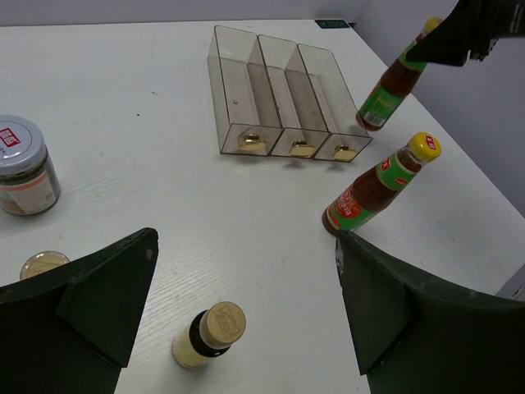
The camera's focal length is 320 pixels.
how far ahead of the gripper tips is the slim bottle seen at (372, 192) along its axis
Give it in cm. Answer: about 17.4 centimetres
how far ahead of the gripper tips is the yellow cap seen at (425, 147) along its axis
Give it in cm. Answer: about 17.1 centimetres
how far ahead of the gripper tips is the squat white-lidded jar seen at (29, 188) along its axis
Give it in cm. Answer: about 12.4 centimetres
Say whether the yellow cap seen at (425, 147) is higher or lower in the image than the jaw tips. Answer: higher
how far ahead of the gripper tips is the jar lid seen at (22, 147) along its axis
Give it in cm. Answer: about 13.8 centimetres
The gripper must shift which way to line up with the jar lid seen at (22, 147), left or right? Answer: left
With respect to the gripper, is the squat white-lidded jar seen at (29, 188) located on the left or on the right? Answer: left
